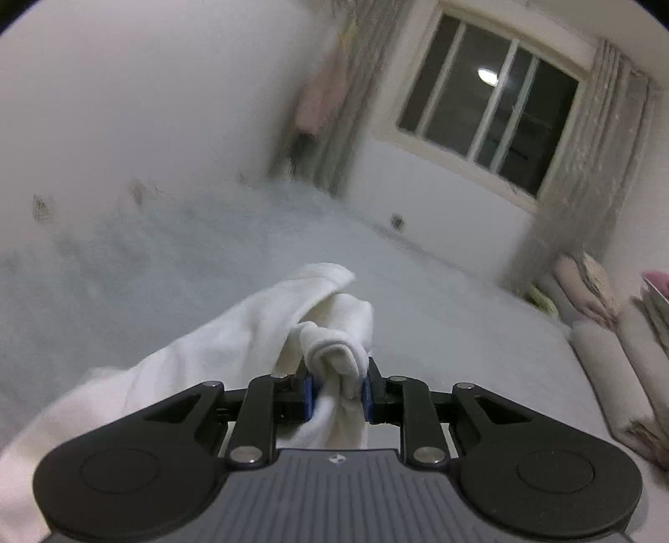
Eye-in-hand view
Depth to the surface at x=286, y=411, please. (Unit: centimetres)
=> 8.8cm or so.
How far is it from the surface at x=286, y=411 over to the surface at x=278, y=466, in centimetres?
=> approx 3.5cm
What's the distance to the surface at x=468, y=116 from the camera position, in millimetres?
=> It's about 2046mm away.
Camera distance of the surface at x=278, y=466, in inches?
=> 2.1in, roughly.
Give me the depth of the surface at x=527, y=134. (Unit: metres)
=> The surface at x=527, y=134 sits about 1.954m away.
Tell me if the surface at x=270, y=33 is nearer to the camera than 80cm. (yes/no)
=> no
